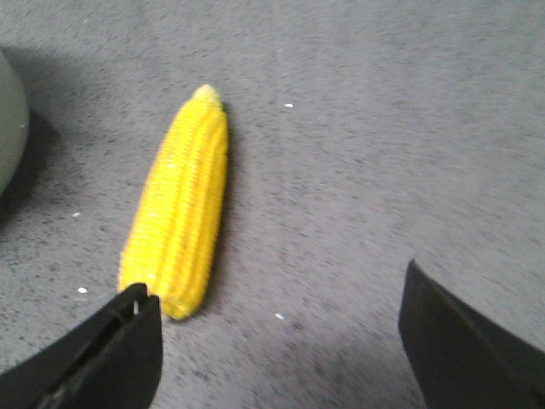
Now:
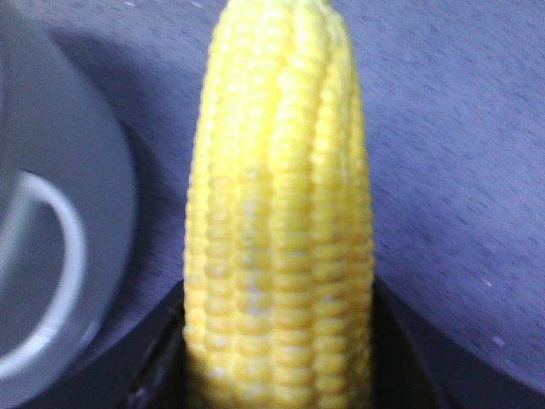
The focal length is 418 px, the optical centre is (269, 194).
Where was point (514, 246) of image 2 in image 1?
[320, 124]
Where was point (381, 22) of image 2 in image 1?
[219, 17]
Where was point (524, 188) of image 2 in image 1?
[324, 92]
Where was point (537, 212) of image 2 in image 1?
[333, 103]
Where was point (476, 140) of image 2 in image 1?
[289, 71]
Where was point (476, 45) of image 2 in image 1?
[284, 22]
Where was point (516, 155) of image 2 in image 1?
[316, 75]
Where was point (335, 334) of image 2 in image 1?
moved
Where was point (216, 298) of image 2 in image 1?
moved
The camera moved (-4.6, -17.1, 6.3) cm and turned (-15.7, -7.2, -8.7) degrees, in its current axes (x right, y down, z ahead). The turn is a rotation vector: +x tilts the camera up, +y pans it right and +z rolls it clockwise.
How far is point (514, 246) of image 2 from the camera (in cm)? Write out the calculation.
In image 1: (320, 124)
Lens distortion: small
Without the rotation = (320, 124) rotated by (15.7, 7.2, 8.7) degrees = (402, 8)
Shift in y = 8 − 246 = -238 px
Pixels from centre = 8 − 194 = -186 px
Depth = (focal length × move down − pixels from centre × move ahead) / shift = (418 × (-17.1) − (-186) × 6.3) / (-238) = (-7147.8 − (-1171.8)) / (-238) = -5976 / (-238) = 25.1 cm
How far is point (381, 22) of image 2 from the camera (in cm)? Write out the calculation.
In image 1: (219, 17)
Lens distortion: small
Without the rotation = (219, 17) rotated by (15.7, 7.2, 8.7) degrees = (310, -142)
Shift in y = -142 − 22 = -164 px
Pixels from centre = -142 − 194 = -336 px
Depth = (focal length × move down − pixels from centre × move ahead) / shift = (418 × (-17.1) − (-336) × 6.3) / (-164) = (-7147.8 − (-2116.8)) / (-164) = -5031 / (-164) = 30.7 cm
